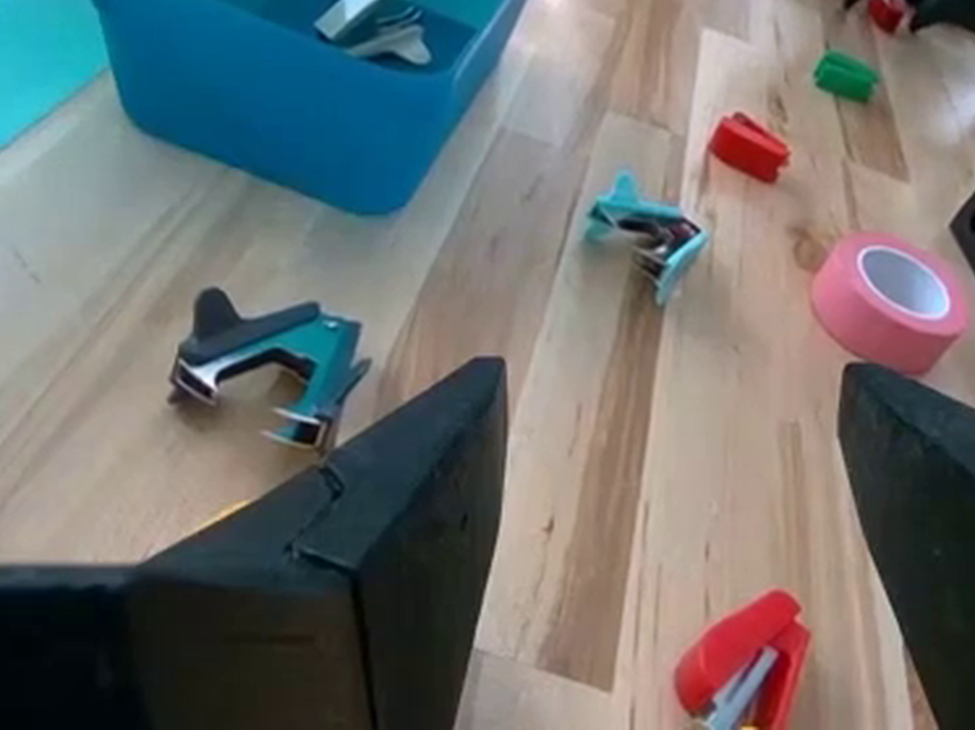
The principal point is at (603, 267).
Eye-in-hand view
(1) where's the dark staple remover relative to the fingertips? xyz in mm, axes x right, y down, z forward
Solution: [-103, 6, 128]
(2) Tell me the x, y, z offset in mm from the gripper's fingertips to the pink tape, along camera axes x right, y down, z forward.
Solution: [113, -5, 249]
